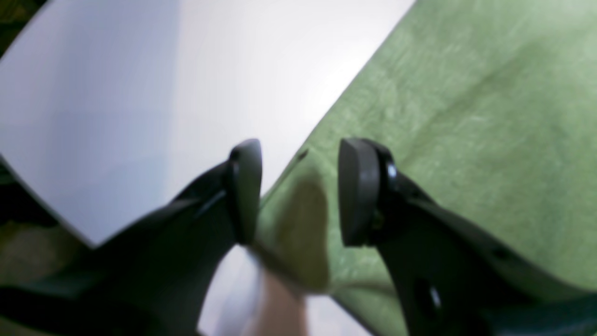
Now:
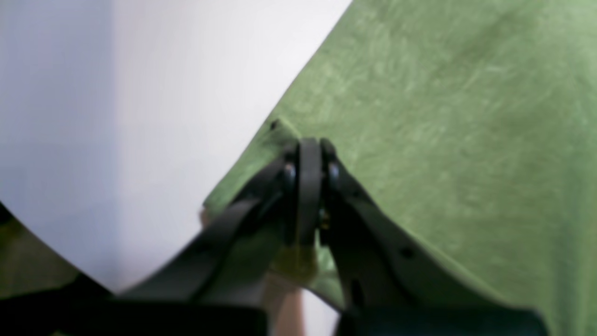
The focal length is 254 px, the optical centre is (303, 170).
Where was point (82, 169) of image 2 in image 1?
[133, 181]
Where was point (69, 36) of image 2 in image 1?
[131, 68]
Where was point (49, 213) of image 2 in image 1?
[100, 217]
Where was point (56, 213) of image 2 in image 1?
[106, 217]
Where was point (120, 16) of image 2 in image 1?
[176, 55]
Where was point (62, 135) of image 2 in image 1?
[118, 150]
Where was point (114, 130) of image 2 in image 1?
[163, 149]
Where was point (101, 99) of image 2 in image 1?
[155, 122]
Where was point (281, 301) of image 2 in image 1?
[299, 304]
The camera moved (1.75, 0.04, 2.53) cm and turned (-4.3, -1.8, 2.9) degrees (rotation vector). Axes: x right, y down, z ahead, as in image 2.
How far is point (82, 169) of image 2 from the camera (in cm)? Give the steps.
Match in image 1: (133, 181)
Lens distortion: small
Without the rotation = (133, 181) rotated by (4.3, 1.8, -2.9) degrees = (145, 170)
Disparity in x = 145 - 82 = 63 px
Pixels from centre = 145 - 303 = -158 px
Depth = (focal length × move right - pixels from centre × move ahead) / disparity = (254 × 1.75 - (-158) × 2.53) / 63 = (444.5 - (-399.74)) / 63 = 844.24 / 63 = 13.4 cm
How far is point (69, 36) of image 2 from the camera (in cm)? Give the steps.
Match in image 1: (131, 68)
Lens distortion: small
Without the rotation = (131, 68) rotated by (4.3, 1.8, -2.9) degrees = (132, 56)
Disparity in x = 132 - 69 = 63 px
Pixels from centre = 132 - 303 = -171 px
Depth = (focal length × move right - pixels from centre × move ahead) / disparity = (254 × 1.75 - (-171) × 2.53) / 63 = (444.5 - (-432.63)) / 63 = 877.13 / 63 = 13.9 cm
